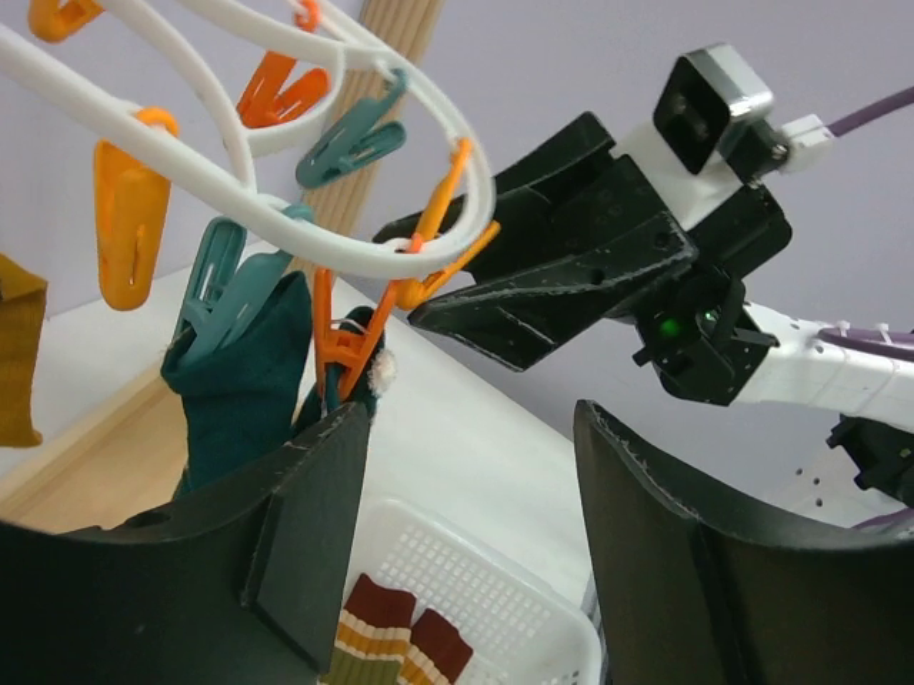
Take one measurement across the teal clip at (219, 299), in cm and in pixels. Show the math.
True size ~ 2.4 cm
Edges: (189, 282), (253, 319)
Size in pixels = sqrt((253 - 189)**2 + (319 - 282)**2) = 74 px
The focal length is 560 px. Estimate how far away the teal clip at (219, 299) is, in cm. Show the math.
Depth = focal length * true size / size in pixels = 560 * 2.4 / 74 = 18.2 cm
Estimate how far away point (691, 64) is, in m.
0.235
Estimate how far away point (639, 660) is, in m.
0.090
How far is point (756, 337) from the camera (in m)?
0.344
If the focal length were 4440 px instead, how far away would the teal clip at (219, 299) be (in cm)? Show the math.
Depth = focal length * true size / size in pixels = 4440 * 2.4 / 74 = 144.0 cm
